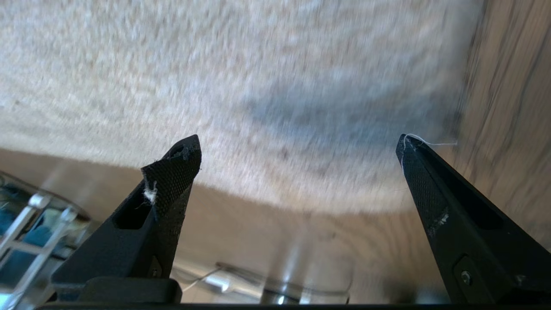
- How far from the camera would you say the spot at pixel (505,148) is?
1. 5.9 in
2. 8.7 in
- 1.
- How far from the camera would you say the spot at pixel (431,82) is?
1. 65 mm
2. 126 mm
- 2.
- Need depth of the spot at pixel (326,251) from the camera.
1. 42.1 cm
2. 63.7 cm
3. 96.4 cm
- 1.
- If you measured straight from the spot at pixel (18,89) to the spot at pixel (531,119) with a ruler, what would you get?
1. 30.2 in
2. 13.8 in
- 2.
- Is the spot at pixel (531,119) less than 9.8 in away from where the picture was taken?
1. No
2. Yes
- 2.
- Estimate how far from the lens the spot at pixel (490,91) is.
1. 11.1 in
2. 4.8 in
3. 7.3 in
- 2.
